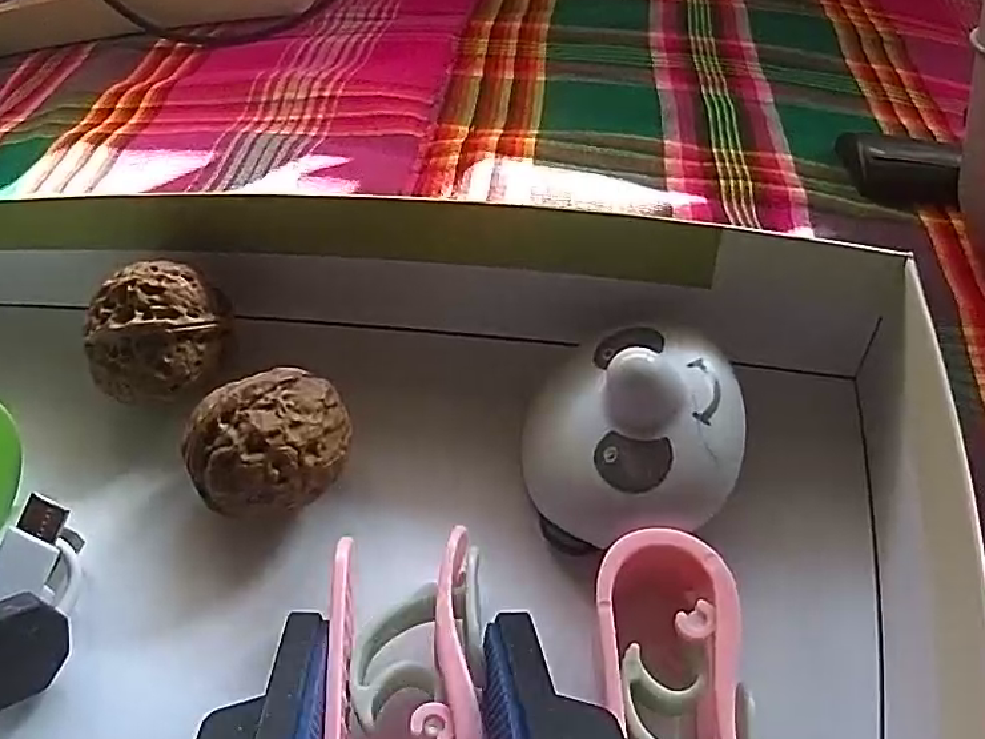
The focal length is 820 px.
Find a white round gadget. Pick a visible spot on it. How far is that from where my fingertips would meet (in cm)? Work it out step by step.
Where the fingertips would meet: at (406, 659), depth ≈ 12.9 cm
White round gadget: at (638, 426), depth ≈ 12.7 cm
Forward = object depth − fingertip depth = 12.7 − 12.9 = -0.2 cm
Right of the fingertips ≈ 3.7 cm
Down from the fingertips ≈ -3.8 cm
Distance = √(forward² + right² + down²) = √((-0.2)² + 3.7² + (-3.8)²) = 5.3 cm
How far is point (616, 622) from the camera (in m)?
0.118
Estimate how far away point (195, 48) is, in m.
0.288
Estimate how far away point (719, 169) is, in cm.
20.4
